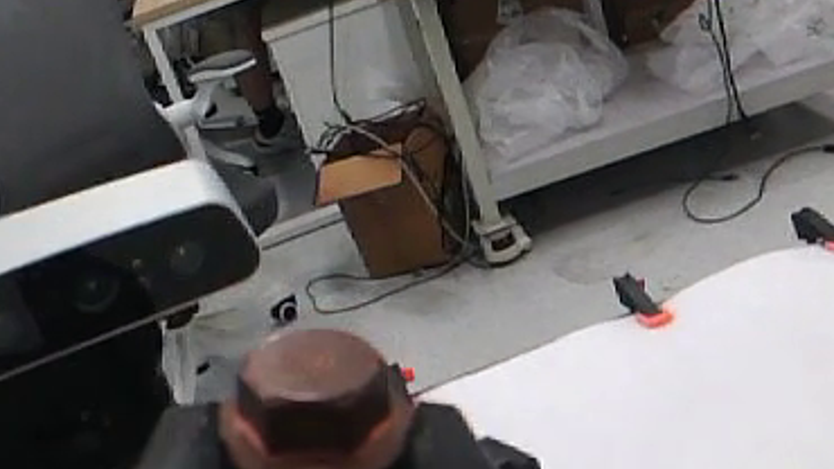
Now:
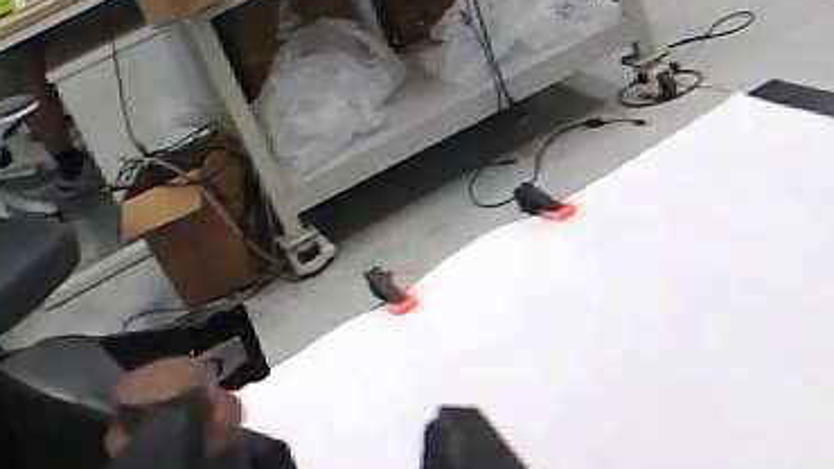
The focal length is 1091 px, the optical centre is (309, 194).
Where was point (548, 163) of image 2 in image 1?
[777, 185]
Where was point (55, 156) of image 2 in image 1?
[256, 112]
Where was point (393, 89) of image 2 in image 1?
[613, 87]
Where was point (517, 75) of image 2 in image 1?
[753, 88]
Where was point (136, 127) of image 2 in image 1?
[341, 94]
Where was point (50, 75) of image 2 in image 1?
[265, 34]
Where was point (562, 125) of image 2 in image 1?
[795, 146]
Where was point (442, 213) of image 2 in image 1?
[651, 221]
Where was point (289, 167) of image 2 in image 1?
[494, 153]
